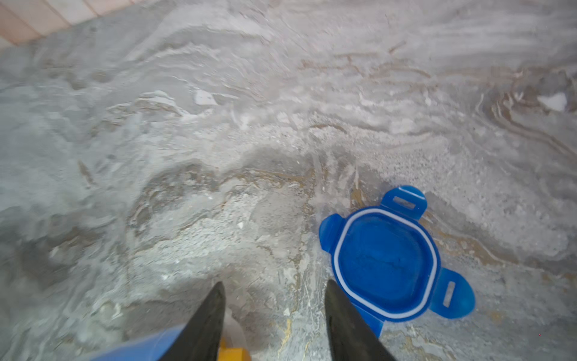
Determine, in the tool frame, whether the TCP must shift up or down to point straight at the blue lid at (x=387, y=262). down
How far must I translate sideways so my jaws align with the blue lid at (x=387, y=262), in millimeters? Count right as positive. +99
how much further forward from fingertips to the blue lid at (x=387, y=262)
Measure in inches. 2.7
